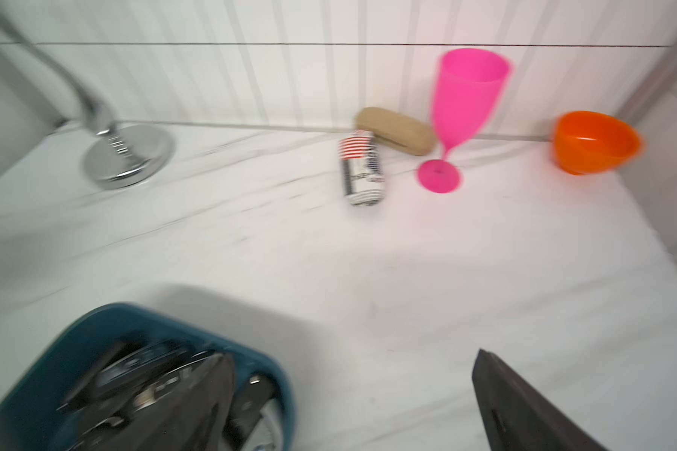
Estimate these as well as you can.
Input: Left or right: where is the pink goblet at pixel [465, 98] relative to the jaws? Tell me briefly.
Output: I'd say right.
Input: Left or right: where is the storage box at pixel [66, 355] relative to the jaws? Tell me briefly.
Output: I'd say left.
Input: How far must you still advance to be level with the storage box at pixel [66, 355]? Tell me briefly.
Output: 10.1 cm from the fingertips.
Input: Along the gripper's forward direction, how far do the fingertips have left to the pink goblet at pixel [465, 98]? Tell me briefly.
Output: It's 27.2 cm.
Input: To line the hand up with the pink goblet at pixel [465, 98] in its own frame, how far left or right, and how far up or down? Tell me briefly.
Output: Move the gripper 13.1 cm right and 8.0 cm up.
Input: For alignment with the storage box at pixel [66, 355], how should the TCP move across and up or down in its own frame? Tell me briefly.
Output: Shift 27.9 cm left and 12.7 cm down.
